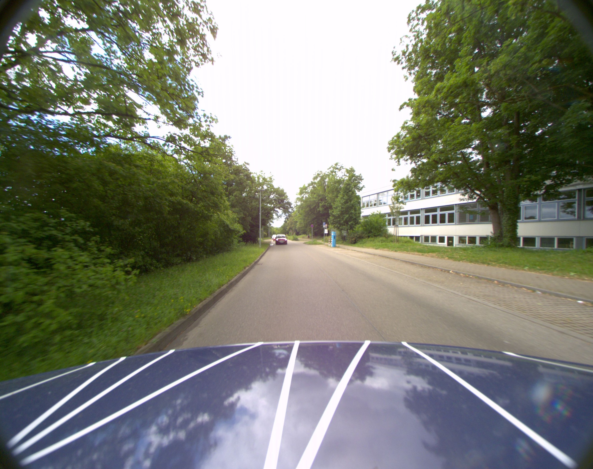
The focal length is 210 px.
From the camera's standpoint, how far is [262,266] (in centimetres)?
1134

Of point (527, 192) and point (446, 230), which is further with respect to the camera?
point (446, 230)

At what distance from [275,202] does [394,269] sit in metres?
23.9

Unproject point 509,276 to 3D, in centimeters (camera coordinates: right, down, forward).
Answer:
(720, 134, 708)

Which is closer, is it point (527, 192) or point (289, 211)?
point (527, 192)

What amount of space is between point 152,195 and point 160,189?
1.91ft

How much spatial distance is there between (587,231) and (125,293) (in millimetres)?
28936

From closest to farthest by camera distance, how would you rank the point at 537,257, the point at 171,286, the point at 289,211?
the point at 171,286 → the point at 537,257 → the point at 289,211

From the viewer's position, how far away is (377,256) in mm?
14018

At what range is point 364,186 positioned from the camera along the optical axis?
52667 millimetres

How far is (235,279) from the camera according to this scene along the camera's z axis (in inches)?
291

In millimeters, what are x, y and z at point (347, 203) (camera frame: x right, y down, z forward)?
(6653, -4495, 27823)

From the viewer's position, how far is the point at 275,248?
24.8 m

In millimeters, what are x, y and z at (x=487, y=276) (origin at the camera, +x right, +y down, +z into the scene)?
(6627, 1361, 7260)

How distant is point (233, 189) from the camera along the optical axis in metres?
22.6

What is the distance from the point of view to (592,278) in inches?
237

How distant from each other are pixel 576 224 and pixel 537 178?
954 cm

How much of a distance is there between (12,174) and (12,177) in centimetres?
8

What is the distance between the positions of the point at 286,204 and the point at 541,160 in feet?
94.8

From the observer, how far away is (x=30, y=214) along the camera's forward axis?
12.7 ft

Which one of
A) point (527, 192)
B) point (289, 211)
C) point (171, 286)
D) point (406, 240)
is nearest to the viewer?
point (171, 286)

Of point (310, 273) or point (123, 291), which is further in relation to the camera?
point (310, 273)

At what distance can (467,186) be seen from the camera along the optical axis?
44.9 feet
